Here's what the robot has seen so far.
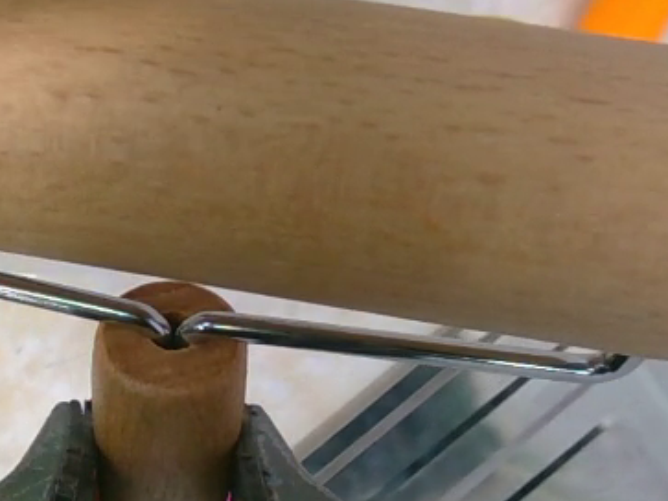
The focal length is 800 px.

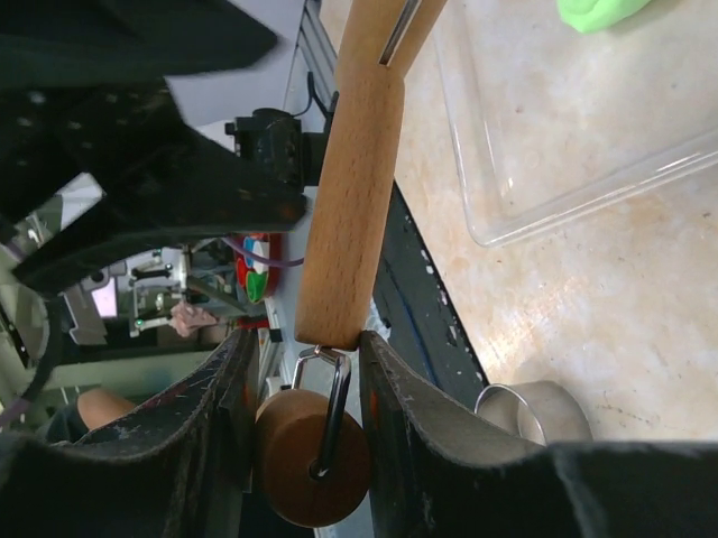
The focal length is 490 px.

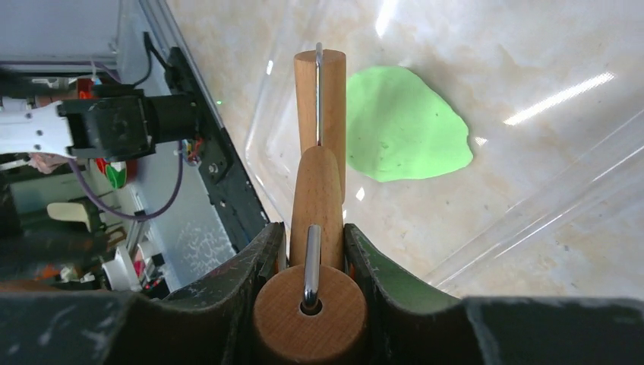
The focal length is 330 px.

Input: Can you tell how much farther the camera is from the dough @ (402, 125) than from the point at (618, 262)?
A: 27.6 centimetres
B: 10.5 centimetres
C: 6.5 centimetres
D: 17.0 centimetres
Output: C
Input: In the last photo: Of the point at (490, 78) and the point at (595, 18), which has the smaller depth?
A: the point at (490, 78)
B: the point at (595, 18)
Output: B
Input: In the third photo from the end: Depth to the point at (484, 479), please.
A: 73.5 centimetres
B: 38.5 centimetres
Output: B
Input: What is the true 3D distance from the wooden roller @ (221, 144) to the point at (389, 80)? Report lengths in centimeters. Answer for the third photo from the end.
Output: 1.5 centimetres.
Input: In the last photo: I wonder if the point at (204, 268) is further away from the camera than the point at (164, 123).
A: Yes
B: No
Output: A
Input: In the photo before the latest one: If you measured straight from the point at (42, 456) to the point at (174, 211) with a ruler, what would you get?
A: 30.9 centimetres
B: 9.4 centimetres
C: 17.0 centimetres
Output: C
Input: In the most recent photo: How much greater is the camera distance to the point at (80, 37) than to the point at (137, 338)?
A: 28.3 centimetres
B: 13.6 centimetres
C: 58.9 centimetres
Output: C
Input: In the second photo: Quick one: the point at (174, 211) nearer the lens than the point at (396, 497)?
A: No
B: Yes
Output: A
